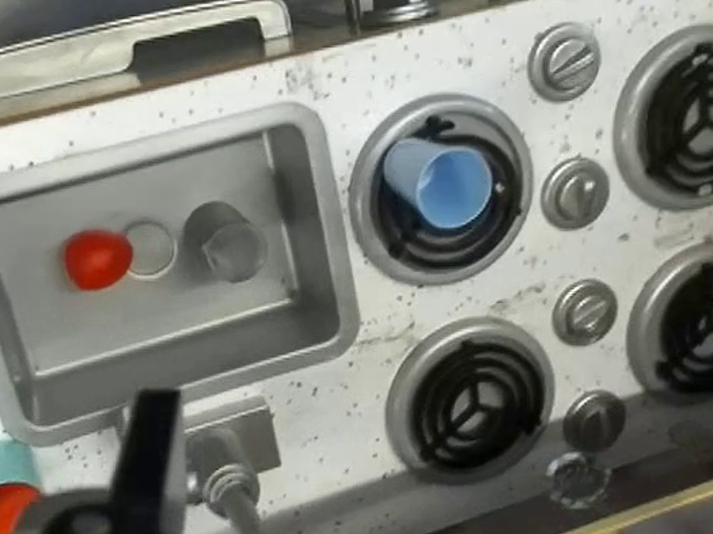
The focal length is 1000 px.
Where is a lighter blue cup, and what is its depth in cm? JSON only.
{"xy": [436, 174], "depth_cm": 58.8}
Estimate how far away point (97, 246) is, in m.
0.673
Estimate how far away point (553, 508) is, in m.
0.764
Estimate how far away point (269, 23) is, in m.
0.732
